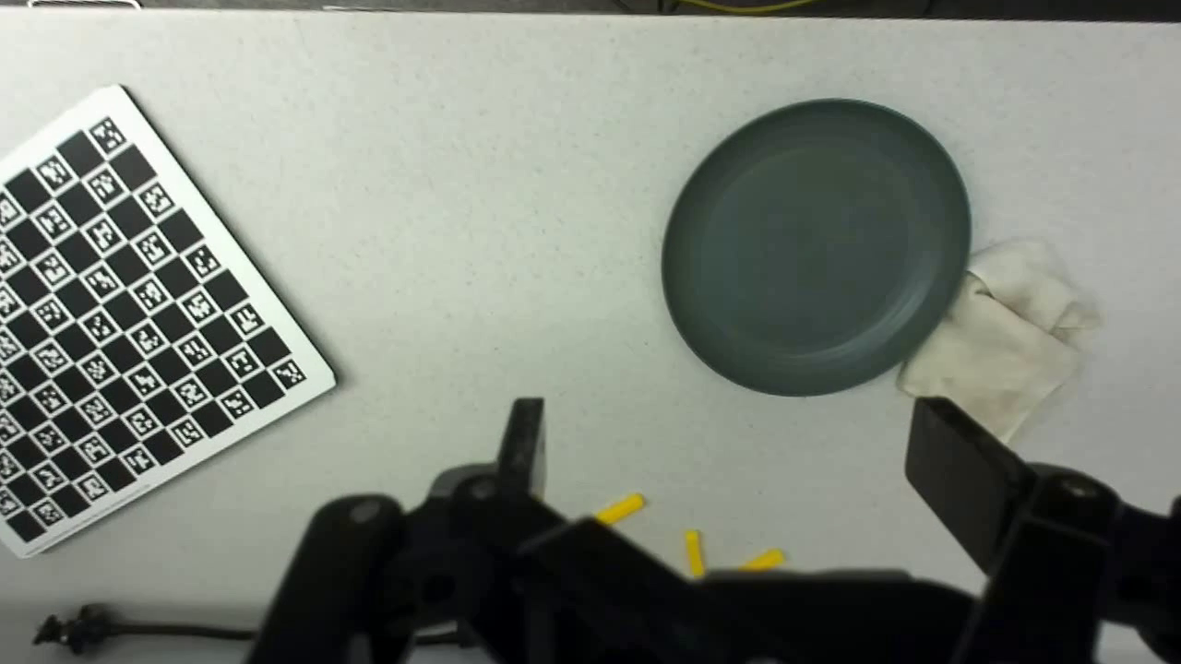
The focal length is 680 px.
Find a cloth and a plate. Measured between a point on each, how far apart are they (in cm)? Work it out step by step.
Cloth: pixel (998, 356), depth ≈ 62.3 cm
Plate: pixel (817, 238), depth ≈ 58.7 cm
Gap in the image plane ≈ 20.6 cm
Depth gap = 62.3 - 58.7 = 3.6 cm
Total distance = √(gap in the image plane² + depth gap²) = √(20.6² + 3.6²) = 20.9 cm
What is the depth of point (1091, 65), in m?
0.53
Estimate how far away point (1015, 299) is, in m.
0.60
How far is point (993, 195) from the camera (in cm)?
57.2
